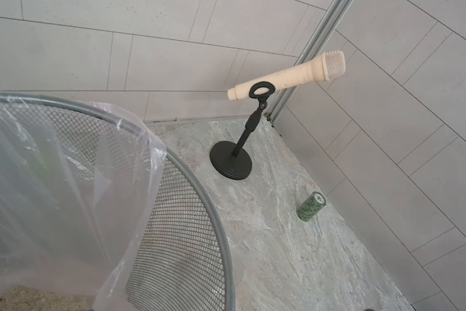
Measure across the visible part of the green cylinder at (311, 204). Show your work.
True size ≈ 7.7 cm
Edges: (299, 218), (322, 194)
Size in pixels = sqrt((322 - 299)^2 + (218 - 194)^2) = 33 px
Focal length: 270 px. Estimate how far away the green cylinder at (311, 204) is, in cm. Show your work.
Distance = focal length * true size / size in pixels = 270 * 7.7 / 33 = 63.0 cm
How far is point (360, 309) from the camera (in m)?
0.57
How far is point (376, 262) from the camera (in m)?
0.68
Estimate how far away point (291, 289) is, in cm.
53.4
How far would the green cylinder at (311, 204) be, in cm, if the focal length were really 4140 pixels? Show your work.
Distance = focal length * true size / size in pixels = 4140 * 7.7 / 33 = 966.0 cm
